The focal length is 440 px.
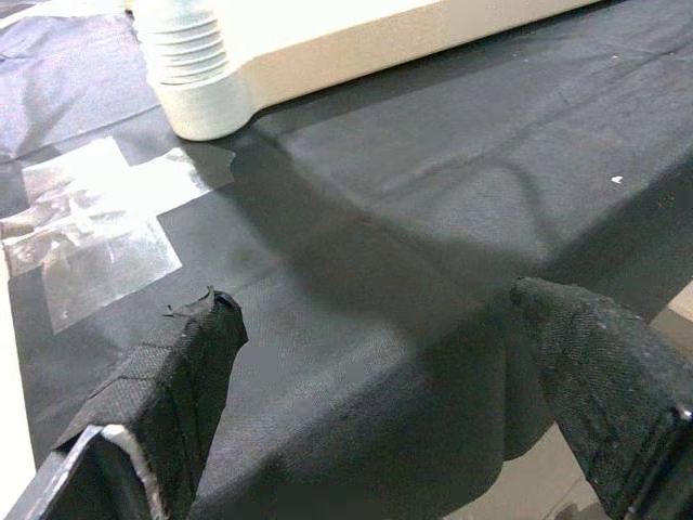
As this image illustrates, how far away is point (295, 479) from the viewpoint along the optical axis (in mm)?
160

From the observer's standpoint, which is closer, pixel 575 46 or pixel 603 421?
pixel 603 421

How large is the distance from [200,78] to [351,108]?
3.95 inches

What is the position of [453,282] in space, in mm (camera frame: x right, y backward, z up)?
(45, -196, -9)

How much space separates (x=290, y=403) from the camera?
0.166 meters

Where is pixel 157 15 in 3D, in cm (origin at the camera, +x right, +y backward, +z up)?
(-10.7, -24.1, 13.6)

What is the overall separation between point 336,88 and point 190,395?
0.976 ft

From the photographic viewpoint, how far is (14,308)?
0.210 m

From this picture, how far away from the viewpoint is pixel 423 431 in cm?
18.7

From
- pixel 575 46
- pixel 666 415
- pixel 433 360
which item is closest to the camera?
pixel 666 415

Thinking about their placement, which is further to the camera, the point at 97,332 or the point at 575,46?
the point at 575,46

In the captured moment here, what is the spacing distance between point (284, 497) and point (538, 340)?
115 mm

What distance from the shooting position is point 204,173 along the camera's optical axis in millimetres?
271

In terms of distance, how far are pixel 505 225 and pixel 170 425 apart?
18.6 cm

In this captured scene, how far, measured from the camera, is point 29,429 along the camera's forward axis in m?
0.166

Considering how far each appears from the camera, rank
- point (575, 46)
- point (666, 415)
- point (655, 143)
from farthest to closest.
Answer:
point (575, 46), point (655, 143), point (666, 415)

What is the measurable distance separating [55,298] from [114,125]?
170mm

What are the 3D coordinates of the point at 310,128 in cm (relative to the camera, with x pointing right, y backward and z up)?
(-2.8, -29.5, 8.9)

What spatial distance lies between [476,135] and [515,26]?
16.3 centimetres

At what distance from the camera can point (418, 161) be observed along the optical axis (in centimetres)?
25.9

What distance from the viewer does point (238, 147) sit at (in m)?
0.287

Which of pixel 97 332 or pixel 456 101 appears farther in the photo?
pixel 456 101

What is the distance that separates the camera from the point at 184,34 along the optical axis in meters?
0.249
